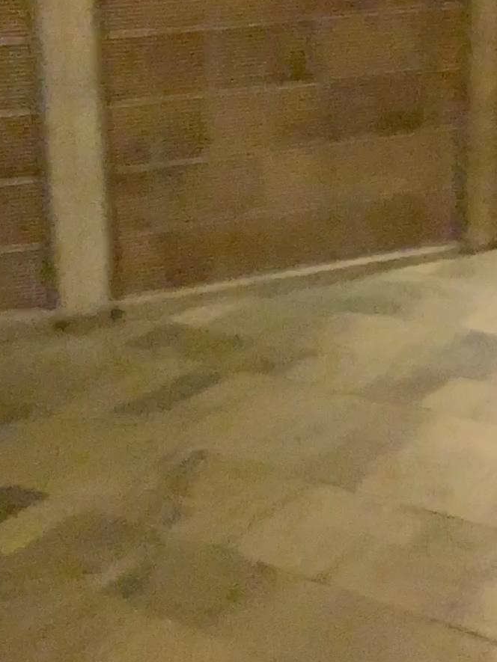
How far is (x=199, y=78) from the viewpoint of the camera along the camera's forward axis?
465 cm

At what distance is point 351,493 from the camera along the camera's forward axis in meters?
3.15

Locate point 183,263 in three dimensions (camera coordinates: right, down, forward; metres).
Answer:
(-0.27, -0.27, 4.85)

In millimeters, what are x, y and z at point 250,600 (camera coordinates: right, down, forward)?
(2, 584, 2650)

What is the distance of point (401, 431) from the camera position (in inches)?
139

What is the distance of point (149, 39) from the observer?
4.50 meters

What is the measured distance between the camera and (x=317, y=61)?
4917 mm

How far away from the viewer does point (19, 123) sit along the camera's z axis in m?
4.30

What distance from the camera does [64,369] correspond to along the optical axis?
4059 mm

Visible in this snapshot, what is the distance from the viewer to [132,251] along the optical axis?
4718 millimetres

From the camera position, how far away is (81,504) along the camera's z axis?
10.2 ft
